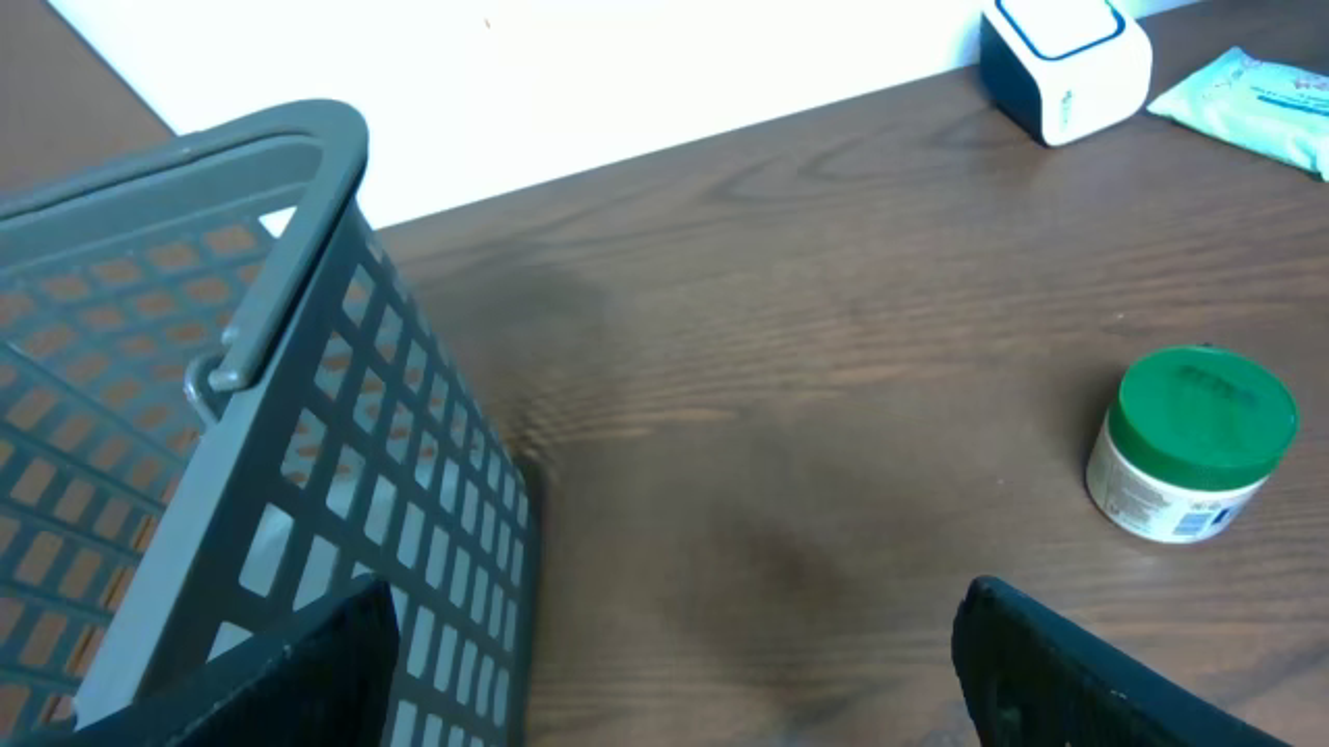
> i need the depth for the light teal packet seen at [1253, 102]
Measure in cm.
48.5 centimeters
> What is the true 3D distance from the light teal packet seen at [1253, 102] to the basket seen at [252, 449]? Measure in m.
0.654 meters
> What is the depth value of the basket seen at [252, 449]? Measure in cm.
18.2 centimeters
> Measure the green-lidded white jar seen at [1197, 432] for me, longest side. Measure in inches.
3.9 inches
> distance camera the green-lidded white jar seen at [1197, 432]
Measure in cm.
29.4 centimeters
